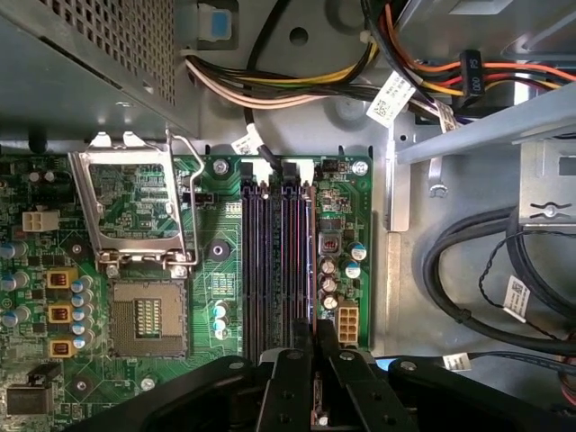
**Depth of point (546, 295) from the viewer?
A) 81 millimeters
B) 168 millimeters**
B)

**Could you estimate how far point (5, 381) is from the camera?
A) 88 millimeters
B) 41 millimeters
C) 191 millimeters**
C)

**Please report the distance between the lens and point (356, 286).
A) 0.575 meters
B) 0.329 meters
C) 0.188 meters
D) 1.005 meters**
C)

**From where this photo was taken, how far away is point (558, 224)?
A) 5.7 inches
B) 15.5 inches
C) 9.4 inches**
A)

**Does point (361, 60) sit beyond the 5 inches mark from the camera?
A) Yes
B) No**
A)

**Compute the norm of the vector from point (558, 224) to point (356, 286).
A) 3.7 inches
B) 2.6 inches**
A)

